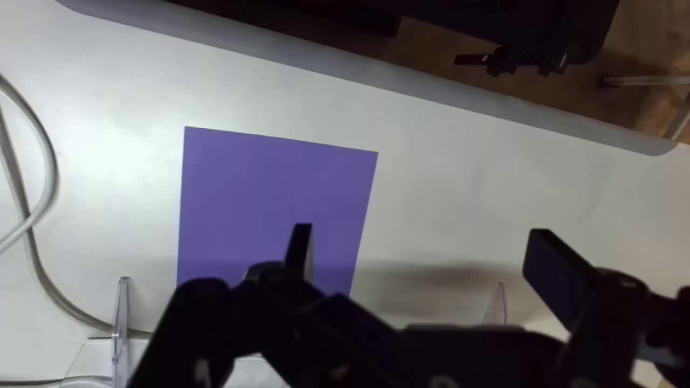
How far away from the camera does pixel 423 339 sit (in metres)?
0.092

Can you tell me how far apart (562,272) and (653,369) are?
1.039 metres

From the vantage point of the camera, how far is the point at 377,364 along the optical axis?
7.5 cm

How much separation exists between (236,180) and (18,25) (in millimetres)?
279

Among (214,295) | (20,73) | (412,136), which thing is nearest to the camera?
(214,295)

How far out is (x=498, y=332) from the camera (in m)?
0.097

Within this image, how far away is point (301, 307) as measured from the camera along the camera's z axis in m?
0.096

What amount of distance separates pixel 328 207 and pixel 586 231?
19.56 inches

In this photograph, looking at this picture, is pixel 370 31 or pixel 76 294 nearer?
pixel 76 294

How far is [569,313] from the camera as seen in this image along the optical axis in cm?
13.1

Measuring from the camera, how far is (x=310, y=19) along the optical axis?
114.0 cm

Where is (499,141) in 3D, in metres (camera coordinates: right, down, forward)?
(0.238, -0.085, 0.617)

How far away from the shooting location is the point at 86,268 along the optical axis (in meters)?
0.526

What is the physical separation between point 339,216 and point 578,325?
50.8cm

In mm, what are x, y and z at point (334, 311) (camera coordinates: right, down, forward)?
(-3, 27, 93)

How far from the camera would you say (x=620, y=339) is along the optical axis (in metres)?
0.085

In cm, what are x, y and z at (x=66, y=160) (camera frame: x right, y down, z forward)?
(-33.5, -4.3, 47.3)

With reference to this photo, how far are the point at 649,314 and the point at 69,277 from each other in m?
0.617

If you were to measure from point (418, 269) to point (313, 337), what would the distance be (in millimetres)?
596

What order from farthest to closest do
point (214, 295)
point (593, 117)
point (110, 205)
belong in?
point (593, 117) → point (110, 205) → point (214, 295)

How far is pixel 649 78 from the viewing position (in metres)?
1.382

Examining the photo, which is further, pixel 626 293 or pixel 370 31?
pixel 370 31

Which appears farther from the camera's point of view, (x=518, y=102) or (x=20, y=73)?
(x=518, y=102)
